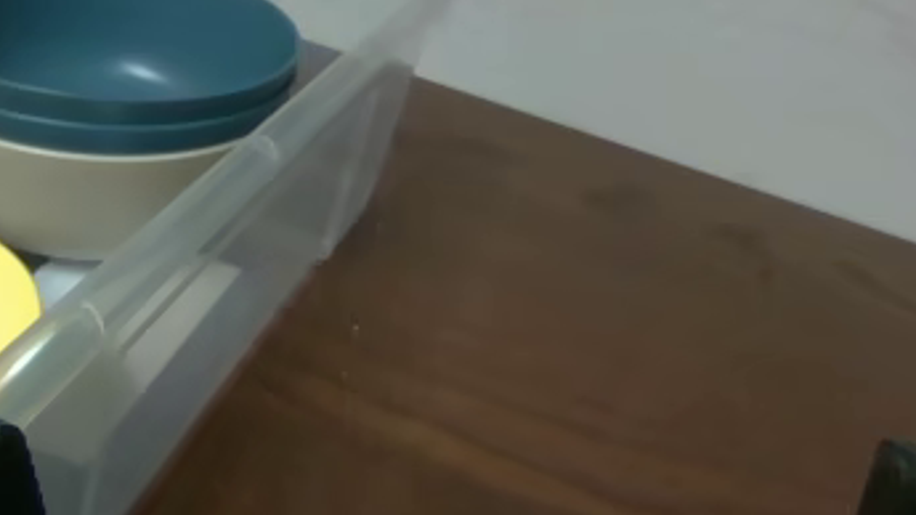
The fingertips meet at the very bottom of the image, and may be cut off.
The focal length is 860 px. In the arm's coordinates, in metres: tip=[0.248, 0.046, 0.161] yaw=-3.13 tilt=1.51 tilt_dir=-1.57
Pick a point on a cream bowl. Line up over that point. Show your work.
Cream bowl: at (49, 179)
Spot straight below the gripper: below the picture
Gap right in the picture ≈ -0.128 m
Gap up in the picture ≈ 0.208 m
Picture right, in the arm's axes = (cos(yaw), sin(yaw)) = (cos(-3.13), sin(-3.13)) = (-1.000, -0.012)
Picture up, in the arm's axes = (-sin(yaw), cos(yaw)) = (0.012, -1.000)
Move = gap right × picture right + gap up × picture up = -0.128 × (-1.000, -0.012) + 0.208 × (0.012, -1.000) = (0.130, -0.206) m
Goal = tip + move = (0.248, 0.046) + (0.130, -0.206) = (0.378, -0.160) m
Length of the move = √(0.130² + (-0.206)²) = 0.244 m
Lined up before the move (within 0.02 m)? 0.244 ≥ 0.02, so no
